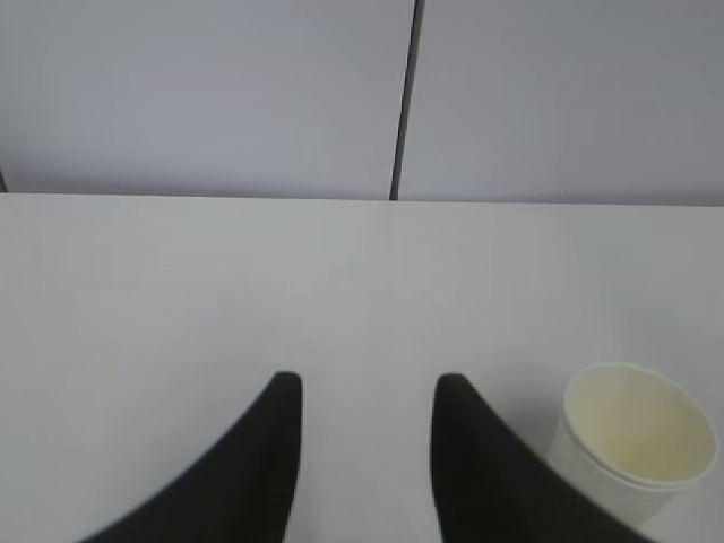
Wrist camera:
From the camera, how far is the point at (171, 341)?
The depth is 0.400 meters.
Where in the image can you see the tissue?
The camera can't see the tissue from here.
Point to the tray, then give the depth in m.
No tray in view, so I can't say.
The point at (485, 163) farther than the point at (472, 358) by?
Just about 0.155 meters.
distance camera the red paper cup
I can't spot any red paper cup.
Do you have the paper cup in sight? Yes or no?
Yes.
